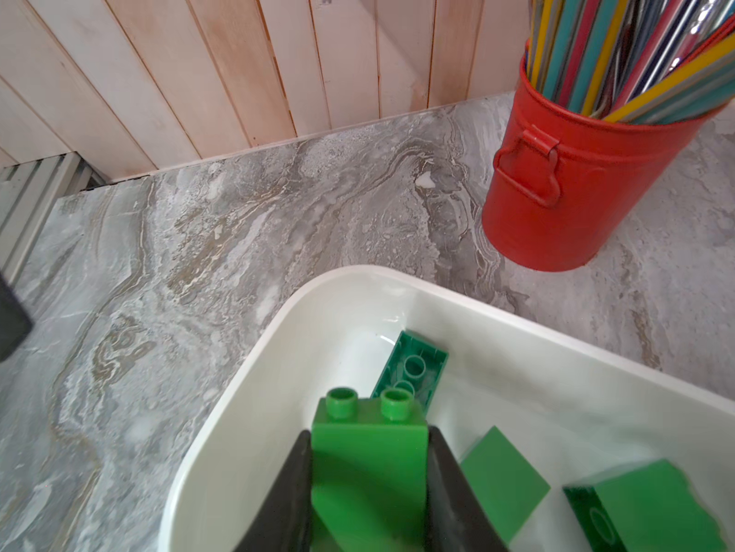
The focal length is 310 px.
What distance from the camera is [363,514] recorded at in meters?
0.086

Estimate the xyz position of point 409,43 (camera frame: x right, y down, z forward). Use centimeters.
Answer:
(4.9, -25.8, 36.2)

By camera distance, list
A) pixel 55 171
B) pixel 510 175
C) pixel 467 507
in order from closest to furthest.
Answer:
1. pixel 467 507
2. pixel 510 175
3. pixel 55 171

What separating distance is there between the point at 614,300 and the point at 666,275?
4.5cm

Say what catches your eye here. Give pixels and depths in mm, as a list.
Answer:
- light green lego (370,459): 86 mm

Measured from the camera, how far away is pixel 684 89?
0.121 meters

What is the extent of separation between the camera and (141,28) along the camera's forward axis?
304 mm

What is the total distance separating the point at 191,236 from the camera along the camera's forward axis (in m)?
0.291

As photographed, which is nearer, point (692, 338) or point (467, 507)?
point (467, 507)

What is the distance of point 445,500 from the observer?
2.69 inches

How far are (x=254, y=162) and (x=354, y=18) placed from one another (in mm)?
184

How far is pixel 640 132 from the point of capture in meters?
0.142

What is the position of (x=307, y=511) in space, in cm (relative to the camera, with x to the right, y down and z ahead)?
(-1.5, 5.4, 7.7)

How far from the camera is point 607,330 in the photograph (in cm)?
21.0

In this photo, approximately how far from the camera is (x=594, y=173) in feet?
0.535

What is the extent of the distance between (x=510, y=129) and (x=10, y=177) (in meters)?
0.563

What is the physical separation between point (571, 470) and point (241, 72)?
17.63 inches

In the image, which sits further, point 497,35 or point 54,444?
point 497,35
